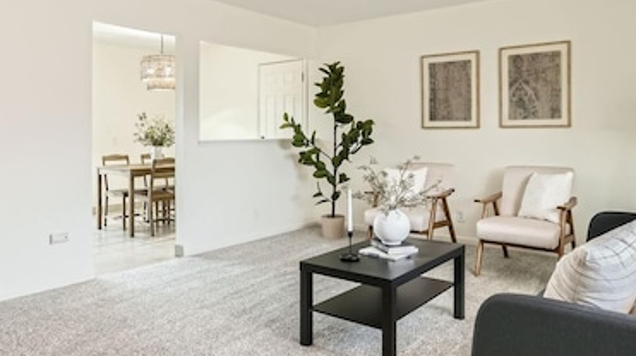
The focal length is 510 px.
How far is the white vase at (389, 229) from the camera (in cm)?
303.7
